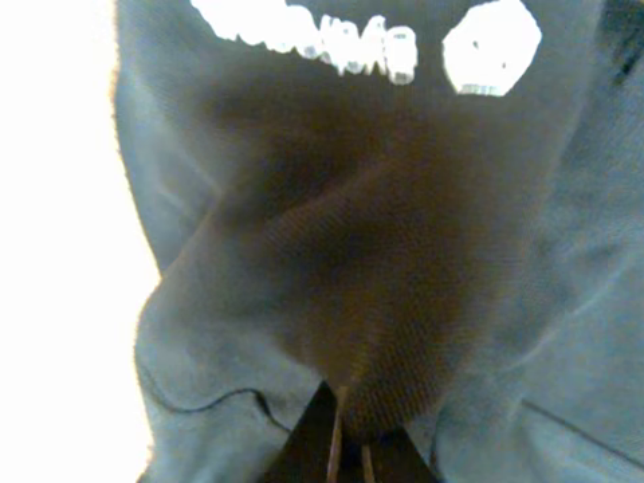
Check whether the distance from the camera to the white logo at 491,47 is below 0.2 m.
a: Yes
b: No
a
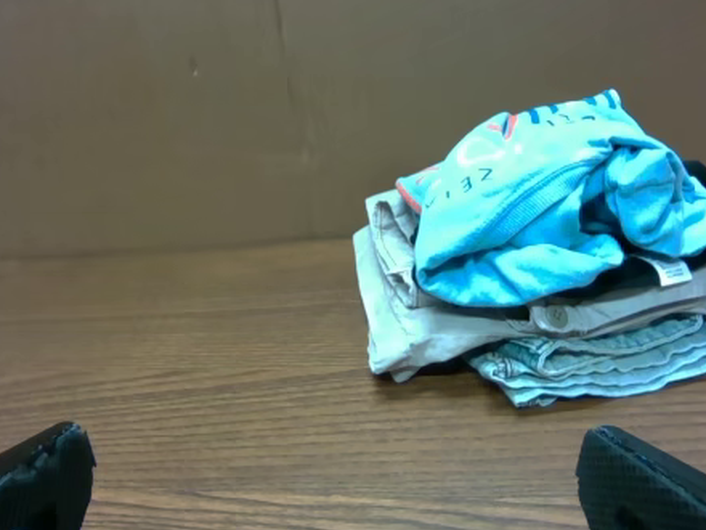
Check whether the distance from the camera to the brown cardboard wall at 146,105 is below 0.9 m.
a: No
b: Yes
b
